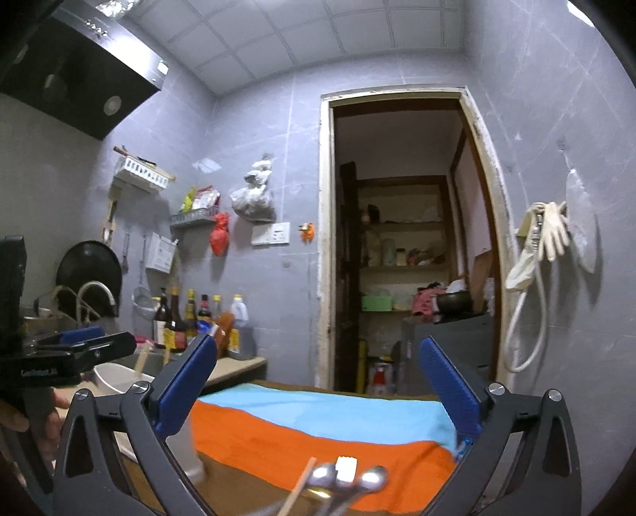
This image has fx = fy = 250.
**Question:** Tell me how far into the scene the point at 462,276 sits, measured from the camera. I need it in millimetres.
**Answer:** 1774 millimetres

**Question:** does the camera sit more than 600 millimetres from the point at 316,419
**Answer:** no

**Question:** Which sits in front relative to the camera, the point at 371,328 or the point at 157,395?
**Answer:** the point at 157,395

**Question:** How far from the camera would you say the point at 430,245 is? I need it in millimetres.
**Answer:** 2038 millimetres

**Question:** i need the depth for the point at 410,88
I need it in millimetres.
**Answer:** 894 millimetres

**Question:** How far is the point at 168,422 from where the picture was taken? I need it in millimetres.
**Answer:** 62 millimetres

